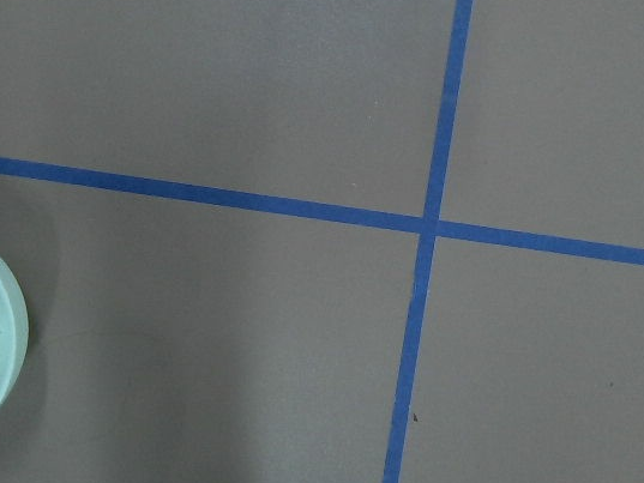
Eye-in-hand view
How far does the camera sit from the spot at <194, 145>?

The distance from the camera to the spot at <194, 145> is 33.8 centimetres.

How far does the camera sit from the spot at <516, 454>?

The distance from the camera to the spot at <516, 454> is 35.9 centimetres.

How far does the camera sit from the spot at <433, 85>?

The distance from the camera to the spot at <433, 85> is 34.4 centimetres.

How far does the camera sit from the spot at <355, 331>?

The distance from the camera to the spot at <355, 331> is 34.9 centimetres.

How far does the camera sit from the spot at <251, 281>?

The distance from the camera to the spot at <251, 281> is 34.4 centimetres.

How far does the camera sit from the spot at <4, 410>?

The distance from the camera to the spot at <4, 410> is 33.9 centimetres.

